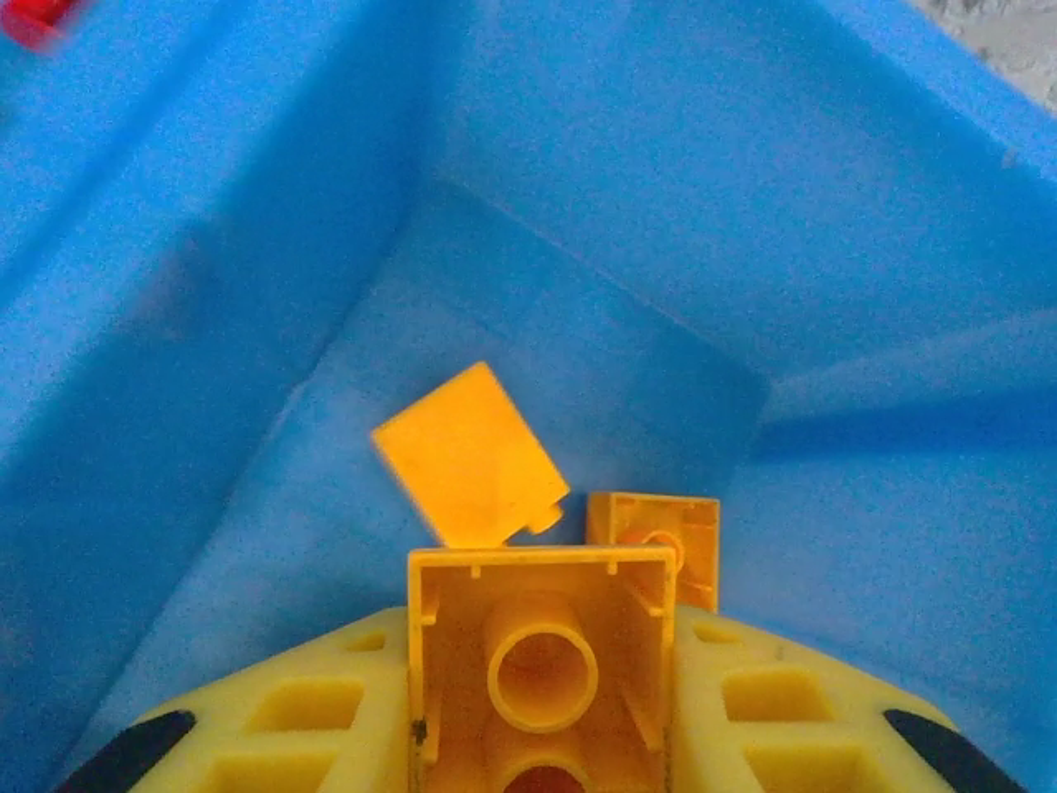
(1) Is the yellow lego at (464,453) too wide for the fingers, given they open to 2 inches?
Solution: No.
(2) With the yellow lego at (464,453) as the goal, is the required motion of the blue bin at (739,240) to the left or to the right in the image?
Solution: Left.
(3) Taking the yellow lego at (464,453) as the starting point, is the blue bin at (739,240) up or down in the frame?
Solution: Up.
